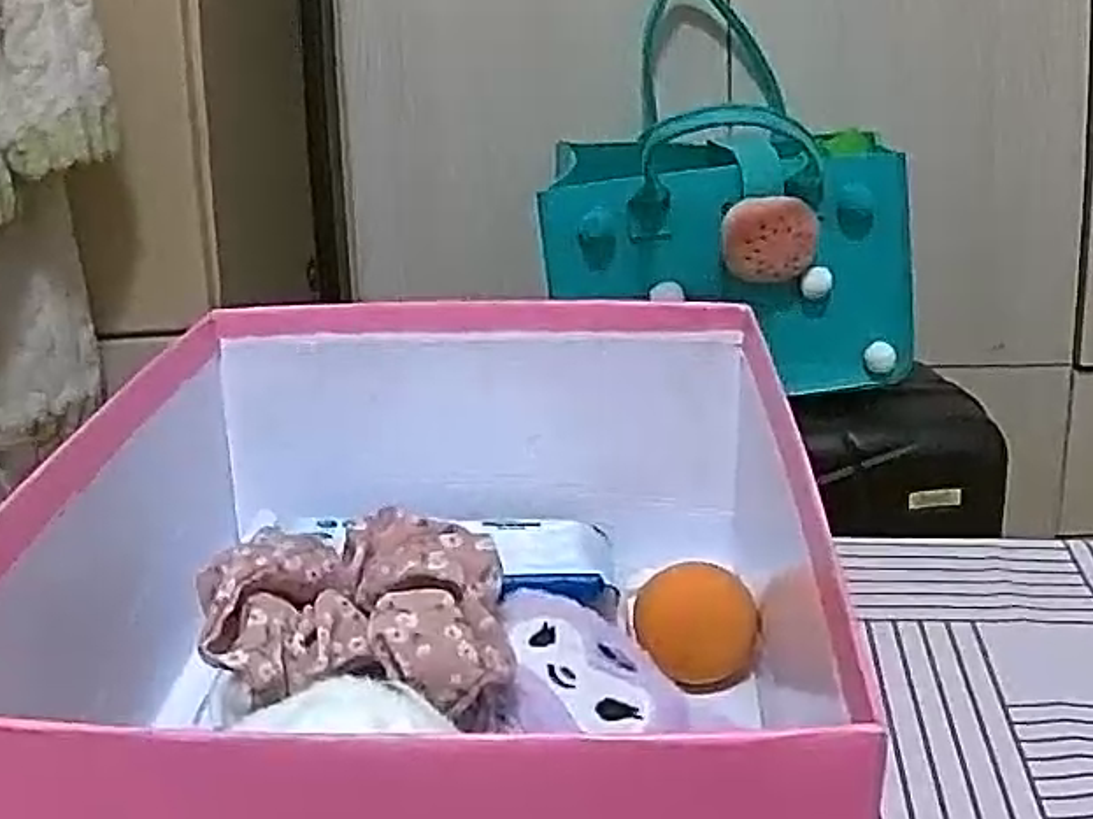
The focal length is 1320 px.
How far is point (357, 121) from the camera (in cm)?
112.4
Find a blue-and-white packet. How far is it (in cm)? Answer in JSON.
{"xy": [551, 555], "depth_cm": 44.4}
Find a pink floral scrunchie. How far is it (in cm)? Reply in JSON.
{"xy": [355, 604], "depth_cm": 34.7}
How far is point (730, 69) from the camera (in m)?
1.131
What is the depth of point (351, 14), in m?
1.083
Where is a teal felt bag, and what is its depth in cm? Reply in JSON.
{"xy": [723, 253], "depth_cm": 100.1}
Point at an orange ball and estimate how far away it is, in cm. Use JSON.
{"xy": [700, 625], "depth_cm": 42.9}
